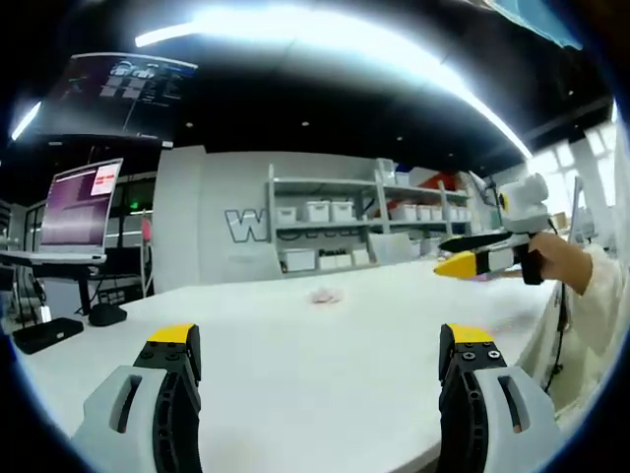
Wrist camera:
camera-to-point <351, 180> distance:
2.86 meters
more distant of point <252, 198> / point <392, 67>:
point <252, 198>
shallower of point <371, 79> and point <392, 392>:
point <392, 392>
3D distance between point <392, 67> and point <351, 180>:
1.69 meters
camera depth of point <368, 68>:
1.82 meters
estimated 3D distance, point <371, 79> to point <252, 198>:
2.35 meters
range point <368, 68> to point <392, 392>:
2.75 meters
